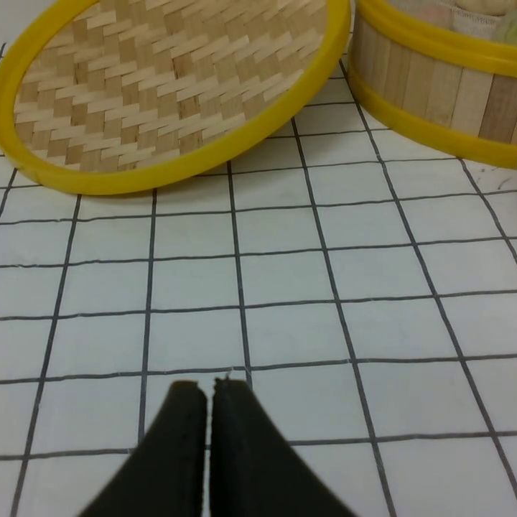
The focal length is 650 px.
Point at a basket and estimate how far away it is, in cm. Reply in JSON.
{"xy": [480, 98], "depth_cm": 37.7}
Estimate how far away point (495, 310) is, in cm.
31.1
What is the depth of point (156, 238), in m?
0.37
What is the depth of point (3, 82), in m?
0.48
